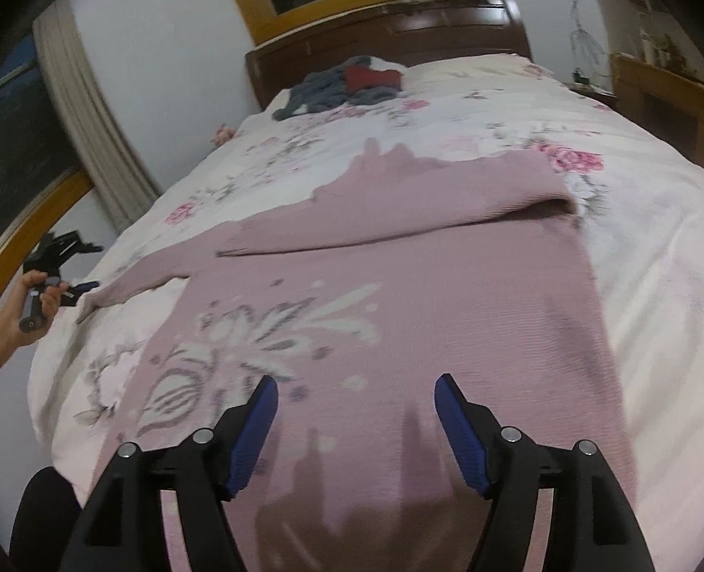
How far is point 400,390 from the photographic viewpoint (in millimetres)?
156

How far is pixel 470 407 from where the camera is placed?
84 millimetres

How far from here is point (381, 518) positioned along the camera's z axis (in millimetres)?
104

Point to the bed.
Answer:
(657, 211)

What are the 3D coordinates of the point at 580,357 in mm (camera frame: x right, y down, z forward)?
(126, 37, 115)

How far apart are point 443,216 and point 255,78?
1984mm

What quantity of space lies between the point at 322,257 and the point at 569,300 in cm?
22.6

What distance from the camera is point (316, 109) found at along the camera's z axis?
103.9cm

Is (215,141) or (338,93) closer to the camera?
(338,93)

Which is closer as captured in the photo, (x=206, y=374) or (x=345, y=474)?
(x=345, y=474)

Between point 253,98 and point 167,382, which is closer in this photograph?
point 167,382

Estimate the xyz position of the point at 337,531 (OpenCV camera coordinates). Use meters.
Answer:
(-0.008, 0.125, 0.104)

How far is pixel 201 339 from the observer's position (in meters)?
0.251

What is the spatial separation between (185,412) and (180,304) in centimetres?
16.9

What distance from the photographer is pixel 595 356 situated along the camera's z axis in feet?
0.356

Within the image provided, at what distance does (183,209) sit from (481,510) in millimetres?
828

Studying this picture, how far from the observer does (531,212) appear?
8.65 inches

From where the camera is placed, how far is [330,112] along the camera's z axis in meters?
0.939
